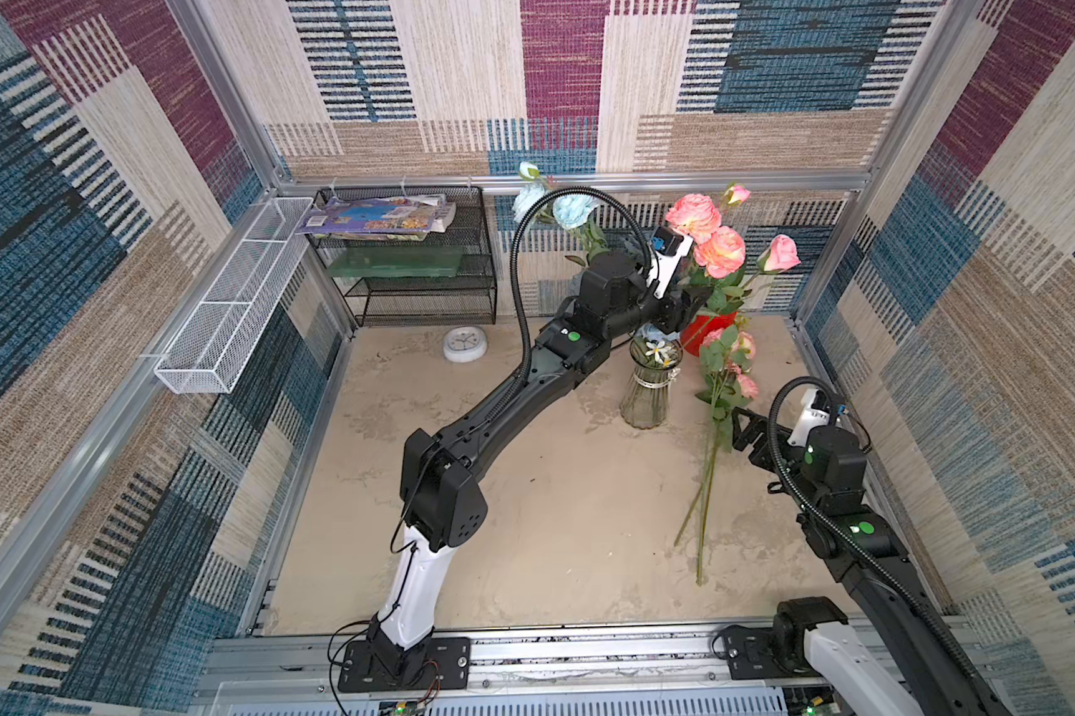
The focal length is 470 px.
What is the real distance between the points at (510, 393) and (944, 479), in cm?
79.2
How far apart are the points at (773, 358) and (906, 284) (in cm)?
32.1
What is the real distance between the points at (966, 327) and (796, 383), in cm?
39.5
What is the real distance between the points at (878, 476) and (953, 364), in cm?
31.1
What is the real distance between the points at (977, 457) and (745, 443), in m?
0.384
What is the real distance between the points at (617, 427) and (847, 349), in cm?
56.4
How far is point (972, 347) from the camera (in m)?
0.756
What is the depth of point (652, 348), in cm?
82.0
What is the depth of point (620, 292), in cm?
59.8
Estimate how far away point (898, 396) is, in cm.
92.9
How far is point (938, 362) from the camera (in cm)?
82.9
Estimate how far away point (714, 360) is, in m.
1.017
